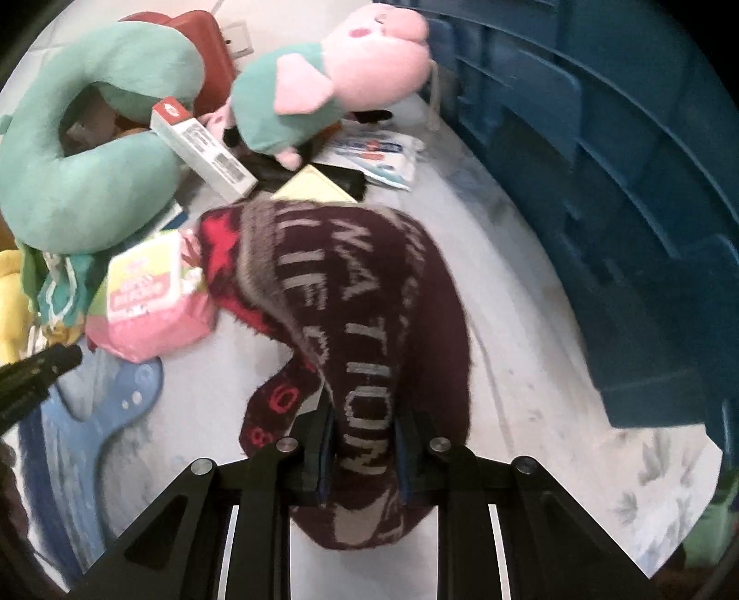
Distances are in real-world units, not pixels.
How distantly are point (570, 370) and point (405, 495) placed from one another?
0.566ft

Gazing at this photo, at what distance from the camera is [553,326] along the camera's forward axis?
179 mm

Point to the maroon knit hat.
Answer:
(360, 296)

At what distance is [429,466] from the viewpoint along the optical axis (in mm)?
69

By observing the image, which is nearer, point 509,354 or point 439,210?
point 509,354

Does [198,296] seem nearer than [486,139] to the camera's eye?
No

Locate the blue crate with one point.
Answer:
(614, 153)

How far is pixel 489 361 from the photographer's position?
175mm

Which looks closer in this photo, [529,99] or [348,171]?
[529,99]

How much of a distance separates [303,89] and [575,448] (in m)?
0.317

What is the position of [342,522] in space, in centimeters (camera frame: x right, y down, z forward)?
(-0.8, 7.8, 8.7)

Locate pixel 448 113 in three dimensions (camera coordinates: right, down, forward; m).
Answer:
(0.089, -0.211, 0.236)

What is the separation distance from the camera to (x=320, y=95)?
0.514ft

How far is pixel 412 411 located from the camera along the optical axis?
0.302 ft

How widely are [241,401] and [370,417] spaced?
0.420 ft

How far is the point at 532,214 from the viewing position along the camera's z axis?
0.172 m

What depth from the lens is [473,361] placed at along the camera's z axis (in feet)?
0.579

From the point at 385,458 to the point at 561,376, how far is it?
15.3cm

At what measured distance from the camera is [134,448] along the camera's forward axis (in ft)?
0.538

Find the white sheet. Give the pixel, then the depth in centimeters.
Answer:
(522,351), 17.5 centimeters
